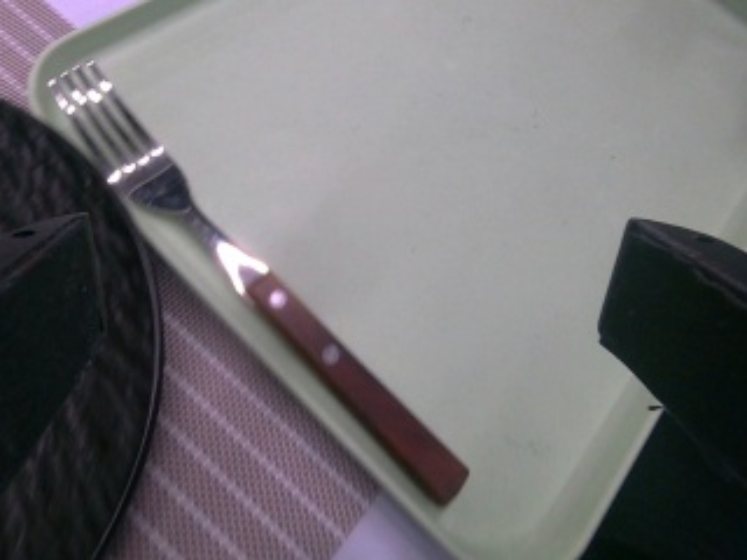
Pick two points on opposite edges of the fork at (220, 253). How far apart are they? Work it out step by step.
True size ≈ 21.6 cm
Edge pixels: (59, 78), (447, 501)
Apparent size = √((447 - 59)² + (501 - 78)²) = 574 px
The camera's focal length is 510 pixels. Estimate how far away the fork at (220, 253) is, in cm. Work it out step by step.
Distance from the camera = focal length · true size / apparent size = 510 · 21.6 / 574 = 19.2 cm
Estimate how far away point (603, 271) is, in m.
0.224
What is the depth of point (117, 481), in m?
0.141
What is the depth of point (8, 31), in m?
0.217
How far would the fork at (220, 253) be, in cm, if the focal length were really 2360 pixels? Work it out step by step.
Distance from the camera = focal length · true size / apparent size = 2360 · 21.6 / 574 = 88.8 cm
